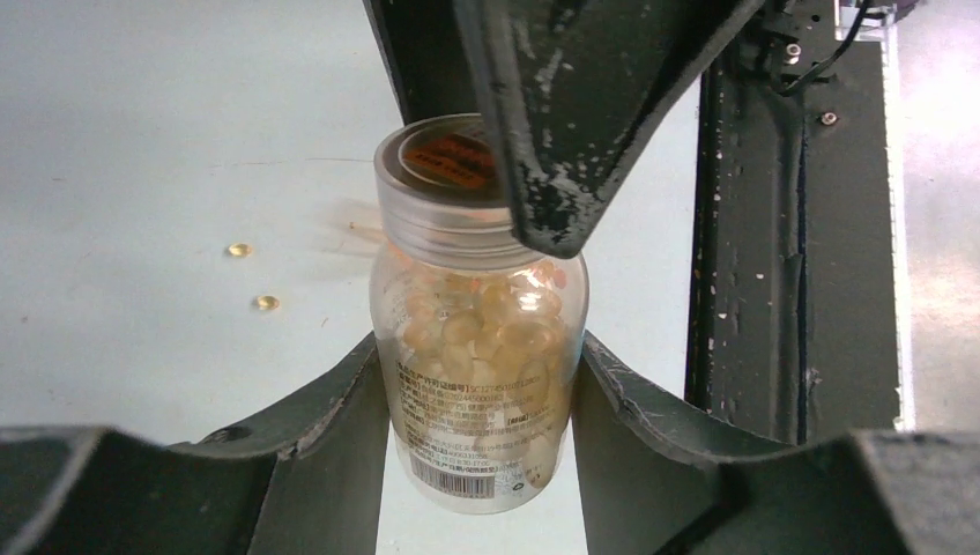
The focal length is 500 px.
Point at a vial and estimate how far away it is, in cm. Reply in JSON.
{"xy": [477, 301], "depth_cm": 9.8}
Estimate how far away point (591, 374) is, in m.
0.113
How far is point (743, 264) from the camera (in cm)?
33.5
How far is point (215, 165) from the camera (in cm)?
36.4
